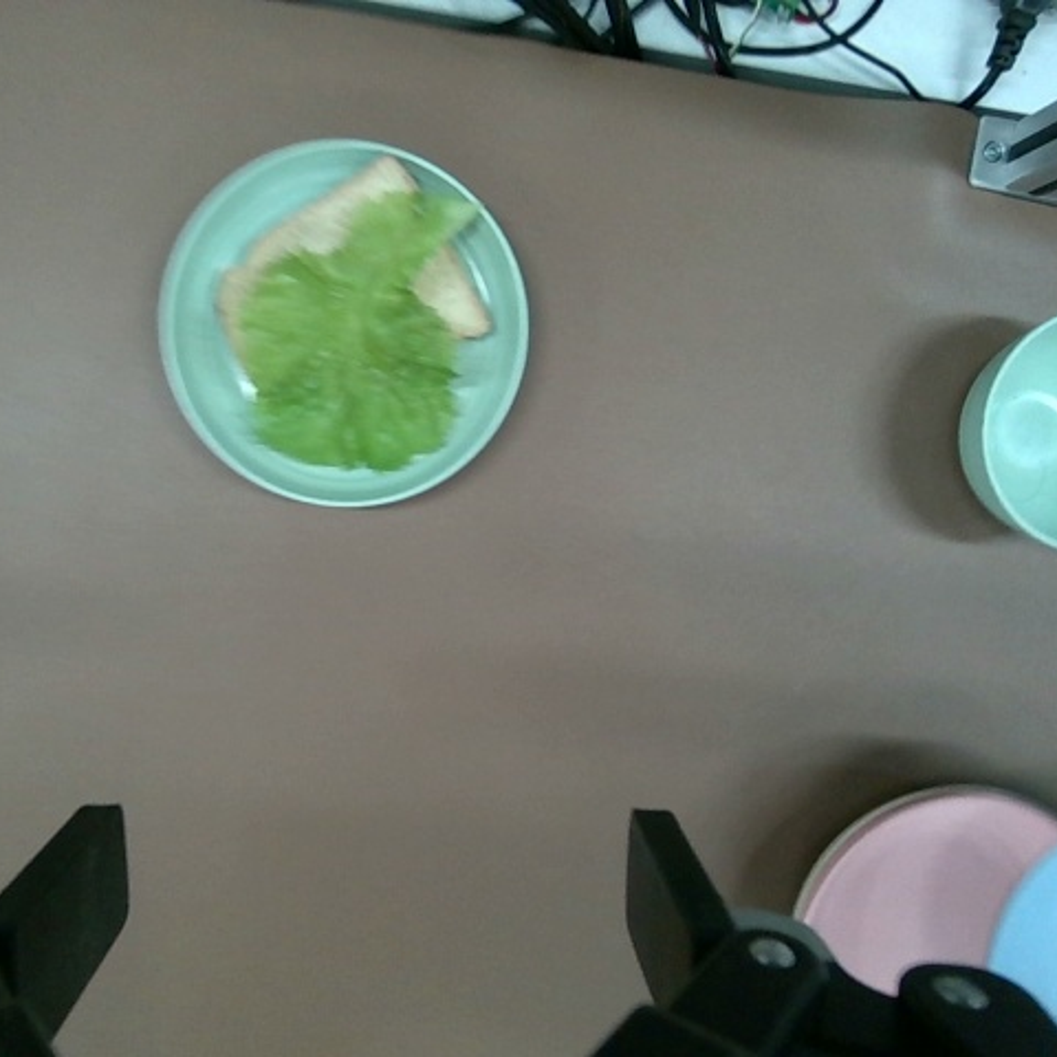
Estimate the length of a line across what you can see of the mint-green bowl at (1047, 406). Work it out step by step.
True size ≈ 12.2 cm
Opposite edges: (1043, 324), (1043, 542)
Size in the image = 542 - 324 = 218 px
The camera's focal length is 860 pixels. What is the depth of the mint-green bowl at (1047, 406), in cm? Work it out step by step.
Distance = focal length × true size / size in the image = 860 × 12.2 / 218 = 48.1 cm
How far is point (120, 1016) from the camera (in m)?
0.509
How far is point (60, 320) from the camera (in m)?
0.483
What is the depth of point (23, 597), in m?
0.492
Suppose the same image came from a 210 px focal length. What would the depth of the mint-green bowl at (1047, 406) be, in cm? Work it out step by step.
Distance = focal length × true size / size in the image = 210 × 12.2 / 218 = 11.8 cm
